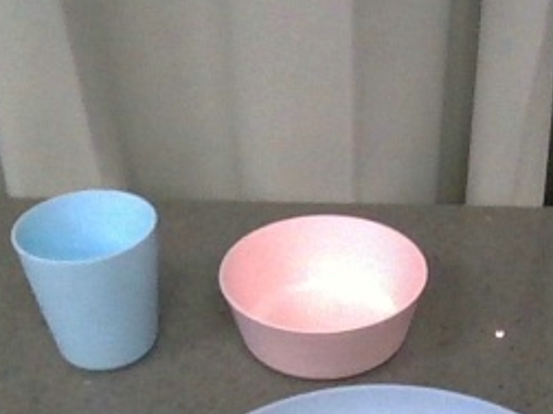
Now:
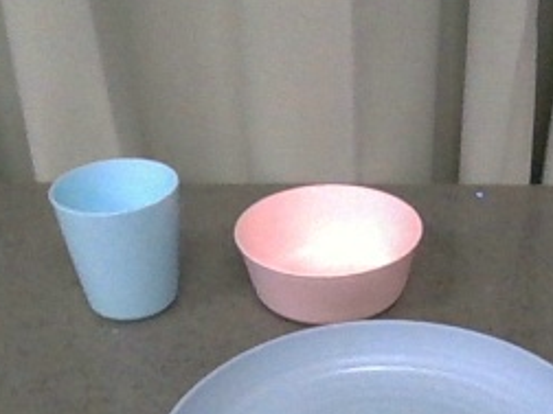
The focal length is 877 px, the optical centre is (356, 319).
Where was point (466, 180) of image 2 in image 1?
[474, 200]
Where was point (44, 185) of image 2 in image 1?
[14, 208]
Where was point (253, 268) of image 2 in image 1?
[239, 317]
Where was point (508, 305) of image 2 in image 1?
[519, 355]
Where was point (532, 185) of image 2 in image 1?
[545, 207]
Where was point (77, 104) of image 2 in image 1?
[52, 115]
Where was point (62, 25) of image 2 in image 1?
[33, 30]
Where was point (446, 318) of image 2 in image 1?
[451, 371]
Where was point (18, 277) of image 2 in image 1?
out of view
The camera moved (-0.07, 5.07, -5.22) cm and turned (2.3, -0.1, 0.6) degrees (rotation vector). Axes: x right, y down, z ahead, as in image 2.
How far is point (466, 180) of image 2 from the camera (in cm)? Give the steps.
In image 1: (474, 200)
Lens distortion: small
Corrected for the turn = (474, 200) rotated by (-2.3, 0.1, -0.6) degrees = (474, 234)
Parallax in y = 234 - 180 = 54 px
Pixels from centre = 234 - 319 = -85 px
Depth = (focal length × move down - pixels from centre × move ahead) / parallax = (877 × 5.07 - (-85) × (-5.22)) / 54 = (4446.39 - 443.7) / 54 = 4002.69 / 54 = 74.1 cm
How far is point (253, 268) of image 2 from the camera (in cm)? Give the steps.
In image 1: (239, 317)
Lens distortion: small
Corrected for the turn = (239, 317) rotated by (-2.3, 0.1, -0.6) degrees = (241, 353)
Parallax in y = 353 - 268 = 85 px
Pixels from centre = 353 - 319 = 34 px
Depth = (focal length × move down - pixels from centre × move ahead) / parallax = (877 × 5.07 - 34 × (-5.22)) / 85 = (4446.39 - (-177.48)) / 85 = 4623.87 / 85 = 54.4 cm
